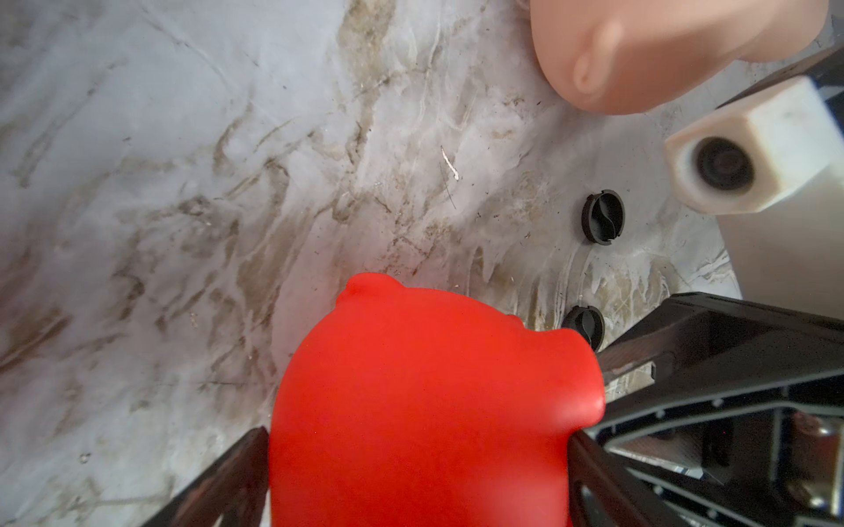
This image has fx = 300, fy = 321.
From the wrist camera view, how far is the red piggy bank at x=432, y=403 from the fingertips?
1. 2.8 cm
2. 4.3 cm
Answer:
1
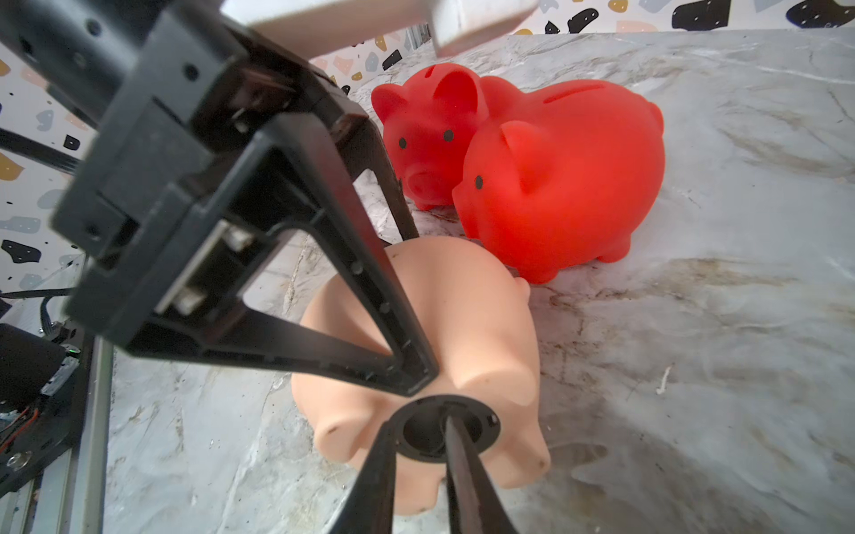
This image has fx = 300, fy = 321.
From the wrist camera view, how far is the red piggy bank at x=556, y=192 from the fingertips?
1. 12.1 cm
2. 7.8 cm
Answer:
1
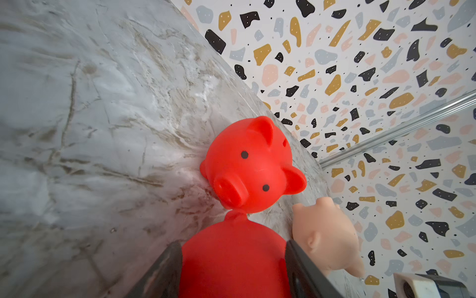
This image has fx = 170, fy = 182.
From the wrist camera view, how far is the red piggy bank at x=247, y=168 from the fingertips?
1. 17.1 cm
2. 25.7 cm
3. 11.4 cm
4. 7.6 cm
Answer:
4
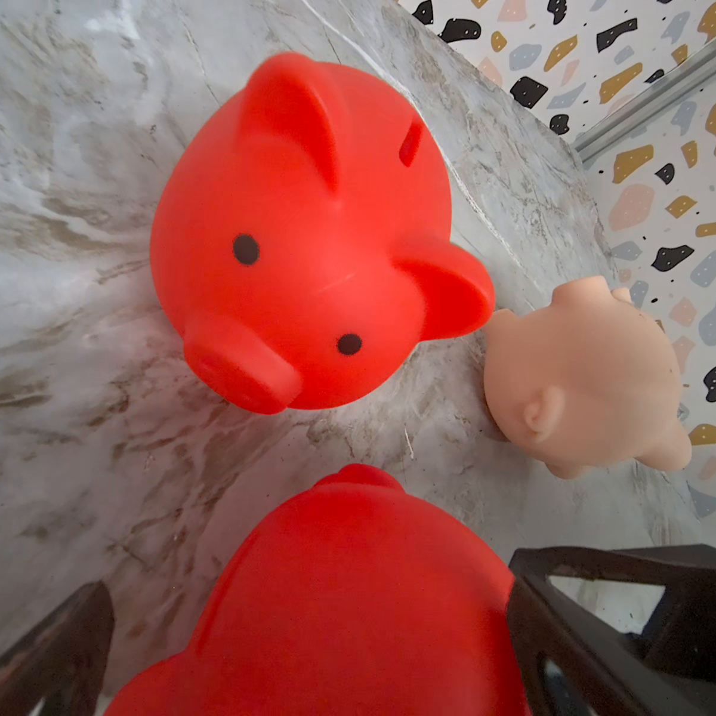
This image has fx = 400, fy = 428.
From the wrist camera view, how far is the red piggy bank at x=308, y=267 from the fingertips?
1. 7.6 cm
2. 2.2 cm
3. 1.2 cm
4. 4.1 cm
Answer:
1
